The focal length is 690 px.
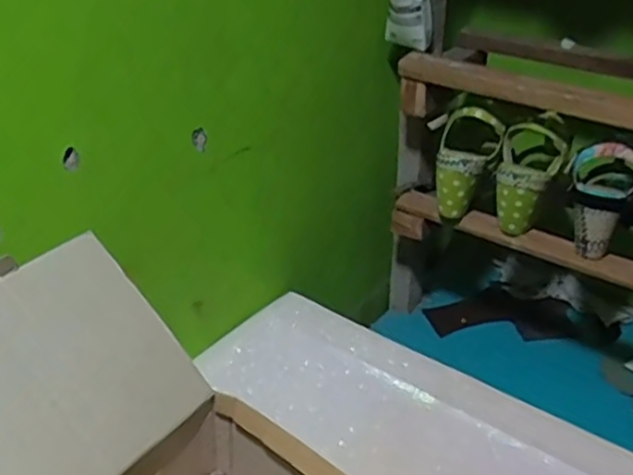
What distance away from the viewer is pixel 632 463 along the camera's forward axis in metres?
0.707

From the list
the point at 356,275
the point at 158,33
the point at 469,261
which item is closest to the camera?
the point at 158,33

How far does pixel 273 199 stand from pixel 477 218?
271 mm

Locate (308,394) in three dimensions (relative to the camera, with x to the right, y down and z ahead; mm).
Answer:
(-9, 177, 787)

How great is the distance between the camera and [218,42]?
2.440 ft

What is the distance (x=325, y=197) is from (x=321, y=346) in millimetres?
243

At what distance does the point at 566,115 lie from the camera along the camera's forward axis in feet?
2.644

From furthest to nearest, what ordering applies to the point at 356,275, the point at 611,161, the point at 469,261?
the point at 469,261
the point at 356,275
the point at 611,161

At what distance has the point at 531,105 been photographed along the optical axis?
827mm

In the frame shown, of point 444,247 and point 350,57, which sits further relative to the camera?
point 444,247

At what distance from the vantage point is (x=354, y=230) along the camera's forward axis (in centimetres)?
107.3

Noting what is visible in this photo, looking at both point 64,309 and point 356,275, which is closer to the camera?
point 64,309

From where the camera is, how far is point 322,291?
3.378 feet

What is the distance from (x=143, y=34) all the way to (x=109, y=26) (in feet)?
0.130

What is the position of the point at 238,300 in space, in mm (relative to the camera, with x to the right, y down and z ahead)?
(-96, 78, 862)

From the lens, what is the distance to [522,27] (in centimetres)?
115.7

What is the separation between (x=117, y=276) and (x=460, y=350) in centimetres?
61.9

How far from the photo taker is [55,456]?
0.566 m

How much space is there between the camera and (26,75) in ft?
1.930

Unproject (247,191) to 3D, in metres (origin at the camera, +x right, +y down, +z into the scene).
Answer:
(-0.082, -0.054, 0.830)

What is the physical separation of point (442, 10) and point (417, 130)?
0.168m

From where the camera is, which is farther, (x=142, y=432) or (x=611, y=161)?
(x=611, y=161)

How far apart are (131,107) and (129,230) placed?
12.8 centimetres
